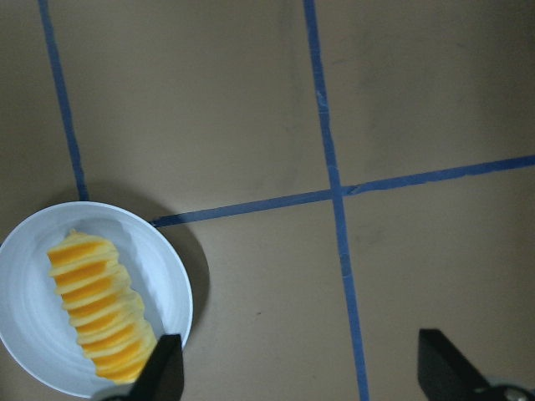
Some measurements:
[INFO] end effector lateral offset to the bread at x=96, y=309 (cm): 16.9 to the left
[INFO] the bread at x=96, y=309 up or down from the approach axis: down
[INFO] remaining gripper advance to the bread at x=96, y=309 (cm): 18.6
